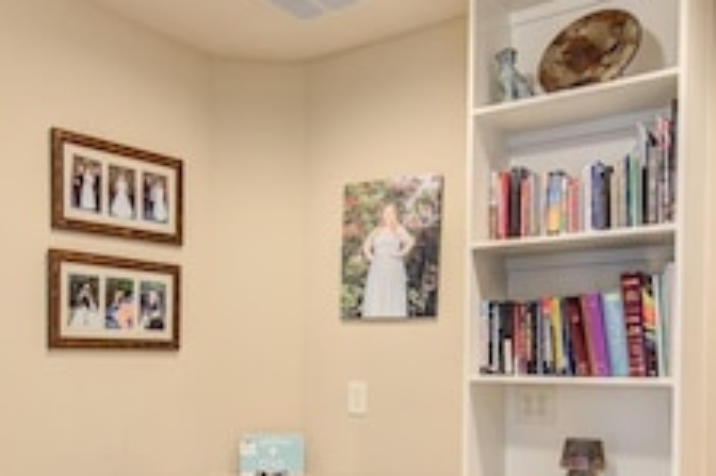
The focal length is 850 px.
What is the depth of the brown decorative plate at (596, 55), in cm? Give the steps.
Opposite edges: (538, 61), (644, 35)
Physical size ≈ 32.2 cm
Apparent size = √((644 - 538)² + (61 - 35)²) = 109 px
Distance = focal length · physical size / apparent size = 850 · 32.2 / 109 = 251.1 cm
